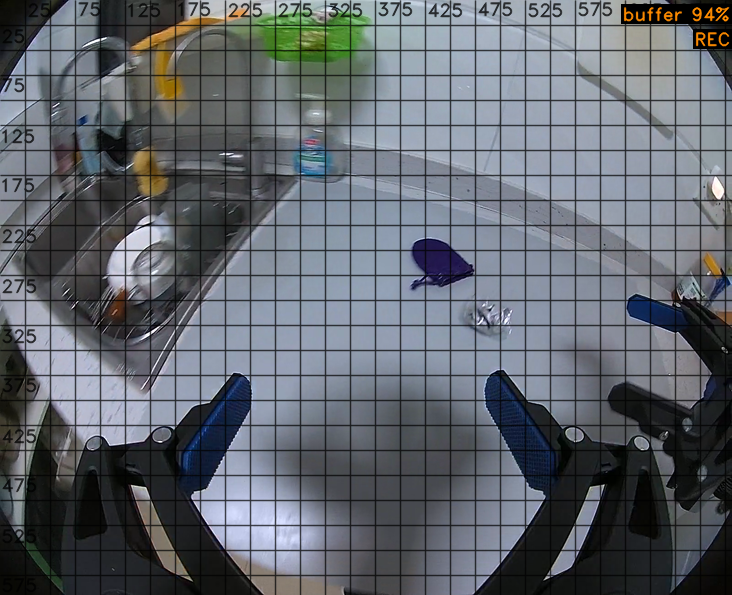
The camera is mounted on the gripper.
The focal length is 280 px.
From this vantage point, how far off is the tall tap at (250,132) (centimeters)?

34.7 centimetres

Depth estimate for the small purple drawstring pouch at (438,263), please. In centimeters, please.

32.8 centimetres

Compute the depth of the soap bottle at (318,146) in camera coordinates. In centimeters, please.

39.0 centimetres

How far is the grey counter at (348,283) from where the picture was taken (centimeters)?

30.6 centimetres

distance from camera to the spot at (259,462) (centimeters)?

18.1 centimetres

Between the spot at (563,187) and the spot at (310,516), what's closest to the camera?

the spot at (310,516)

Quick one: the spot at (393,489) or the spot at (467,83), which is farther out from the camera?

the spot at (467,83)

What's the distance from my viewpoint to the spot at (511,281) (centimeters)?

33.9 centimetres

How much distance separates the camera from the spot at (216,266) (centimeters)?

29.7 centimetres

